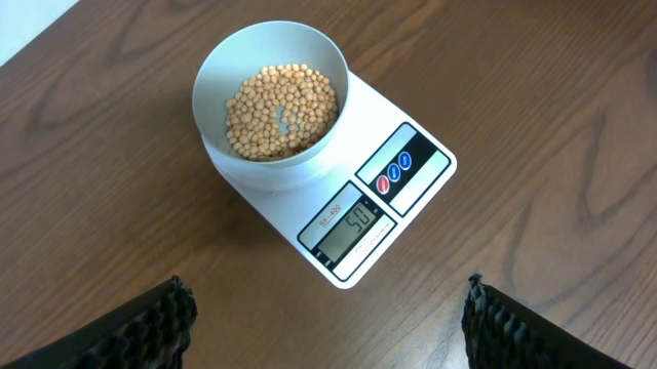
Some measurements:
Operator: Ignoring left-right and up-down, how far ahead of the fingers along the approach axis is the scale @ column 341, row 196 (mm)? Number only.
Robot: 181
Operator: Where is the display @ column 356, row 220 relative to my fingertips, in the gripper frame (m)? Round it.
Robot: 0.02 right; 0.08 down; 0.17 forward
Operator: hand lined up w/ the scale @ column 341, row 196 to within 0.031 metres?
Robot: No
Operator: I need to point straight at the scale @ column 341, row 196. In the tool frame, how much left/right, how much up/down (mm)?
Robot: 9 right; 62 down
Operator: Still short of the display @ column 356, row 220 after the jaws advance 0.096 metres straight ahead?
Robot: Yes
